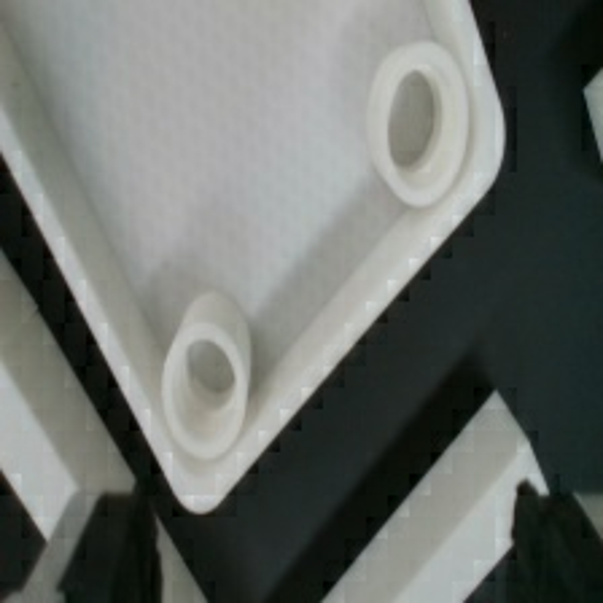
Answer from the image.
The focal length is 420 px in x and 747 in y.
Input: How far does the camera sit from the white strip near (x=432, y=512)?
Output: 7.7 inches
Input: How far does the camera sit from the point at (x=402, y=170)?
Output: 6.6 inches
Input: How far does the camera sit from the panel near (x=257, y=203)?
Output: 7.2 inches
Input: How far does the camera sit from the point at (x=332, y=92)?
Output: 6.9 inches
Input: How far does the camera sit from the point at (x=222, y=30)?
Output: 6.7 inches
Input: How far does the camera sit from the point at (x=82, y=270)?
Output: 6.2 inches
